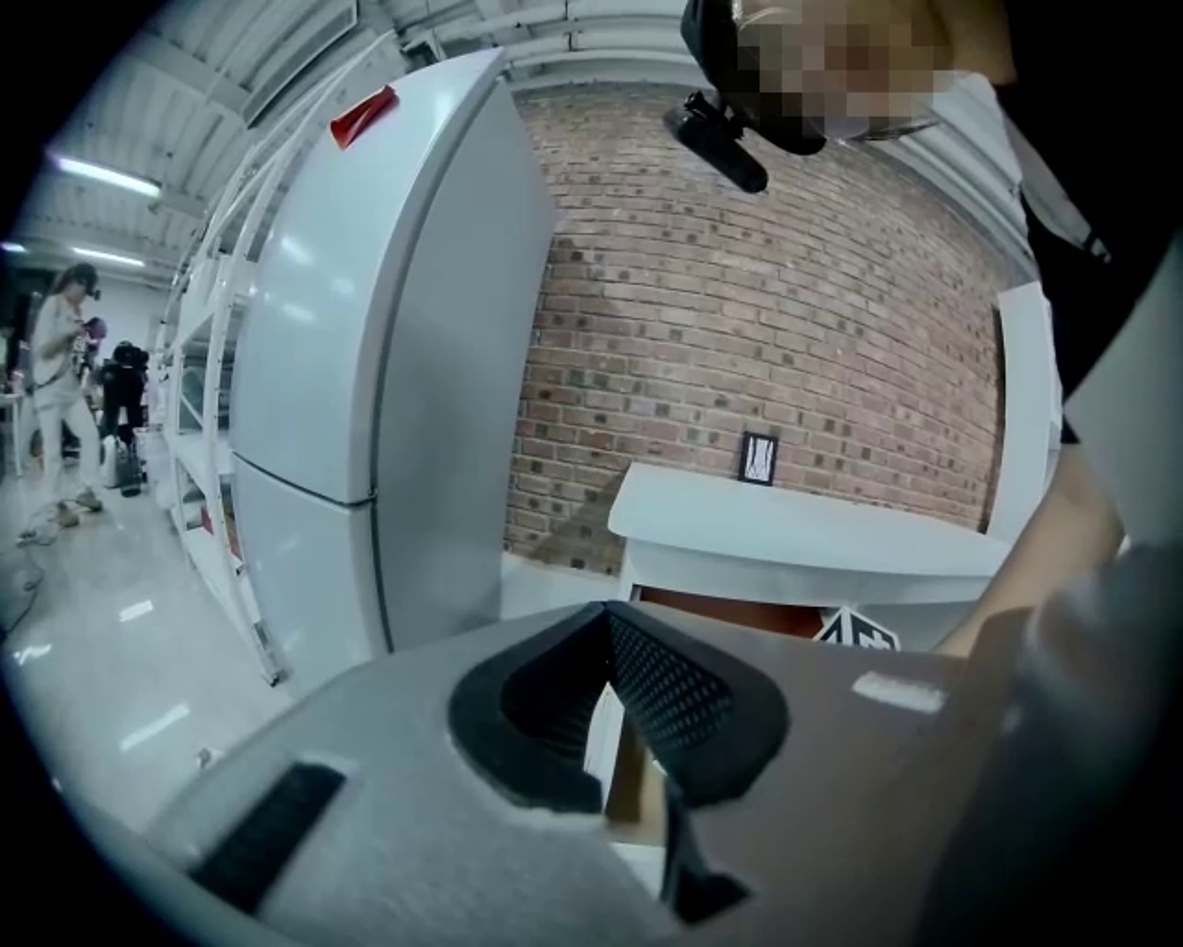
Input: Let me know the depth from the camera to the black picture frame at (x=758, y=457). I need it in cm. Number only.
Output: 76.9
